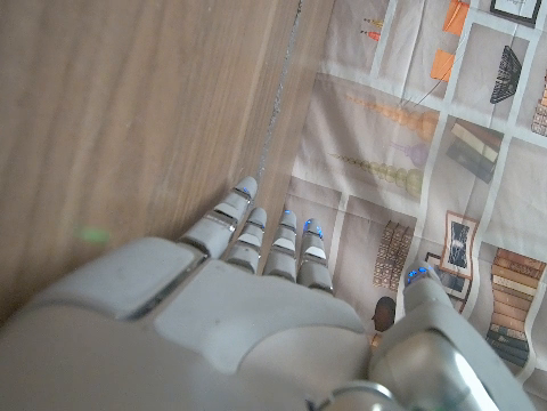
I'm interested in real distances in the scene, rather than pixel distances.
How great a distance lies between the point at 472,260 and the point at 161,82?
1.952 feet

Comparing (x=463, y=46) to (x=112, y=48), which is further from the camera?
(x=463, y=46)

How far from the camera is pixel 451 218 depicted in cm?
47.5

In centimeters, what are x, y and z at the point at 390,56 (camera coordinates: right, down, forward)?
(23.9, -28.0, 49.8)

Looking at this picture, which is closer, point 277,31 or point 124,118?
point 124,118

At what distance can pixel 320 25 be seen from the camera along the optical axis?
1.446 ft

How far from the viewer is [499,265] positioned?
0.460 meters

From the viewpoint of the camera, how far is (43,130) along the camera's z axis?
74 millimetres

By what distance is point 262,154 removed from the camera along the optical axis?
278 mm

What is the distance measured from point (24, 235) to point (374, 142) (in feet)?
1.697

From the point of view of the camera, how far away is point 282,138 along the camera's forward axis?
356 mm

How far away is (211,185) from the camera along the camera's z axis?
0.575ft

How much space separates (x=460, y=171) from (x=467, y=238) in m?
0.127

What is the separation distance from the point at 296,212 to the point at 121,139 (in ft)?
1.505

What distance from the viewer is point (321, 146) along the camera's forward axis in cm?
52.7

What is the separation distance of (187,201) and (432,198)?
49.5cm

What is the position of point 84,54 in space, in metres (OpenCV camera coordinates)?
(-0.049, -0.037, 0.079)

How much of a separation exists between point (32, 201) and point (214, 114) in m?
0.098

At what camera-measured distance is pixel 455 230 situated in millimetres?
472

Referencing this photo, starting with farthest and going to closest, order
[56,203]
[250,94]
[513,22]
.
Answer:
[513,22], [250,94], [56,203]

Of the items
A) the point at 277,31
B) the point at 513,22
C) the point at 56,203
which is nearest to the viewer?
the point at 56,203

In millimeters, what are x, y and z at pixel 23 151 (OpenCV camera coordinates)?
(-58, -12, 71)
